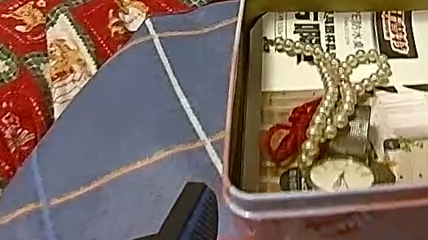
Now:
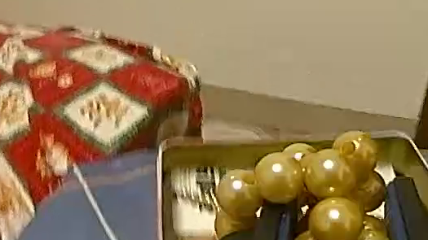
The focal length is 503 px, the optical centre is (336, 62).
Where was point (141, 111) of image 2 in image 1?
out of view
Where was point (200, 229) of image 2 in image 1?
[295, 86]
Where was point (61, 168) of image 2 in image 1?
[136, 24]
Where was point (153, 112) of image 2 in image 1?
out of view
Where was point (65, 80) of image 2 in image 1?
out of view
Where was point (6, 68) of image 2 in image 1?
out of view
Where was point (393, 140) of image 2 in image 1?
out of view
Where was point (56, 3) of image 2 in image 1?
out of view
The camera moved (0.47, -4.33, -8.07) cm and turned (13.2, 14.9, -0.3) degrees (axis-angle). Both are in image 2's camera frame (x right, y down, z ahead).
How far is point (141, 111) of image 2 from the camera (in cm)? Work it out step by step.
Same point in image 1: out of view, so can't triangulate
Depth by eye ≈ 49.2 cm
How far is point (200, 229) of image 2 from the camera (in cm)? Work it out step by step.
Same point in image 1: (295, 86)
Lens distortion: too large to triangulate
Depth by eye ≈ 33.3 cm
